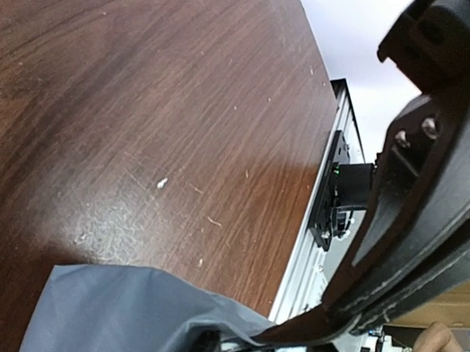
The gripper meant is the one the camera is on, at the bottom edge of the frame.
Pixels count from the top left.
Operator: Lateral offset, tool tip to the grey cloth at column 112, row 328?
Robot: 56mm left
